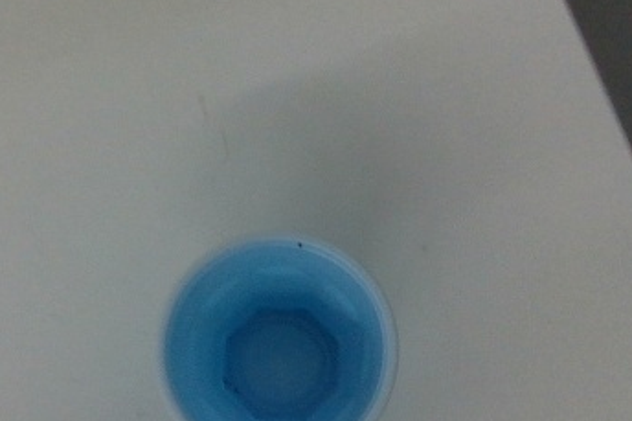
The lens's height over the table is 13 in.
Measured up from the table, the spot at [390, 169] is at 0 in.
